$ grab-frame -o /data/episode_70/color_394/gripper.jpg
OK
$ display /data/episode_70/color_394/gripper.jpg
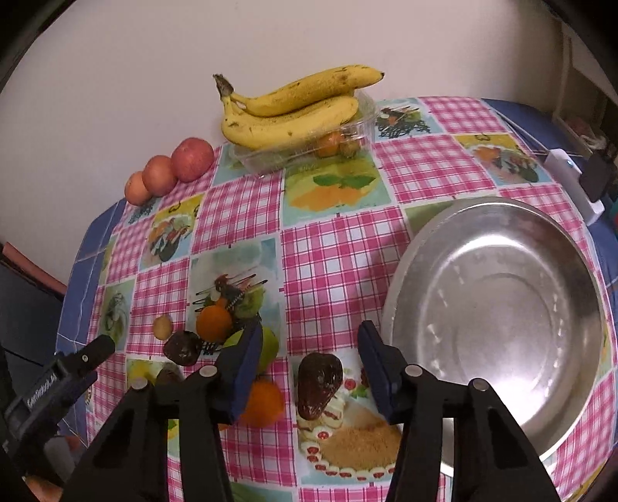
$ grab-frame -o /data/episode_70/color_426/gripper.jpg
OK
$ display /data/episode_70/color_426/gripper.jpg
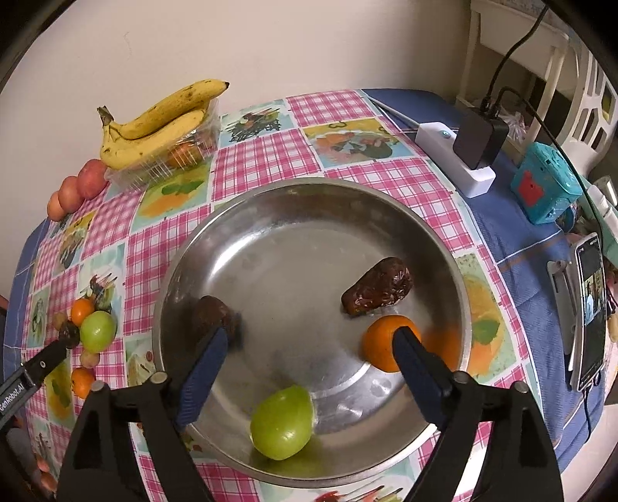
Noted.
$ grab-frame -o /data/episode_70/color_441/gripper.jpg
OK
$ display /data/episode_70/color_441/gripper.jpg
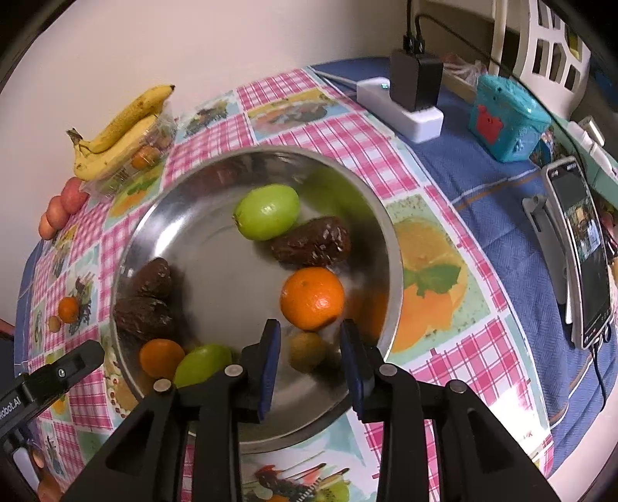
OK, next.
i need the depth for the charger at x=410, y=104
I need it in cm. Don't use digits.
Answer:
eighteen centimetres
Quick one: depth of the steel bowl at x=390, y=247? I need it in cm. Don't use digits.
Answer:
thirteen centimetres
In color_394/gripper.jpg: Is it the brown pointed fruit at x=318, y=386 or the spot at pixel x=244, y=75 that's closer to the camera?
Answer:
the brown pointed fruit at x=318, y=386
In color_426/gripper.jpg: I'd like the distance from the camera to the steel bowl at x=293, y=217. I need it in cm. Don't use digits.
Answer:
twenty-one centimetres
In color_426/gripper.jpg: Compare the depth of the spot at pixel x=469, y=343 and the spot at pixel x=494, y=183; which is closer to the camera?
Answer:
the spot at pixel x=469, y=343
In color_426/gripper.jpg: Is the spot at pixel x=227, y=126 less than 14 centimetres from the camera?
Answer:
no
